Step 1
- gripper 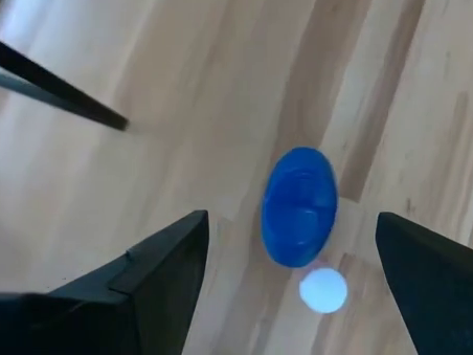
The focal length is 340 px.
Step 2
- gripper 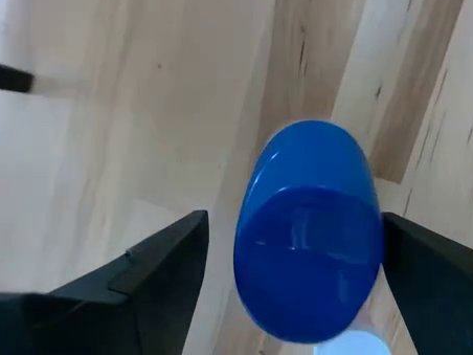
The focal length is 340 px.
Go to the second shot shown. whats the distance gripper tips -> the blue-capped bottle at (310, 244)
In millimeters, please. About 21 mm straight-line.
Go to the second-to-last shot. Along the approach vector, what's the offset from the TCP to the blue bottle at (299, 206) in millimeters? Estimated 68 mm.
